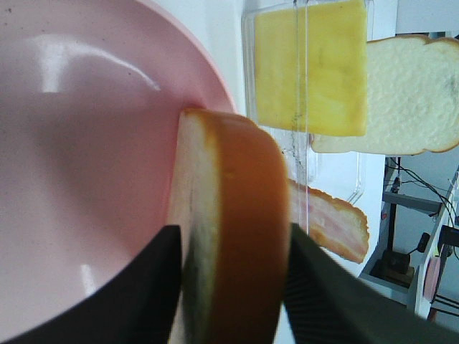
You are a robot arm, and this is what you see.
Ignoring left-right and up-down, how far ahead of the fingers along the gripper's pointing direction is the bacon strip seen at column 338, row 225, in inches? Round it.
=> roughly 4 inches
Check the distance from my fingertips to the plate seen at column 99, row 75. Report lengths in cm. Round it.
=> roughly 10 centimetres
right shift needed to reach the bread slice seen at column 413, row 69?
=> yep
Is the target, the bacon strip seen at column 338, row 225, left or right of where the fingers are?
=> right
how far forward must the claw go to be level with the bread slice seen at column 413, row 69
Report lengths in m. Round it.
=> roughly 0.20 metres
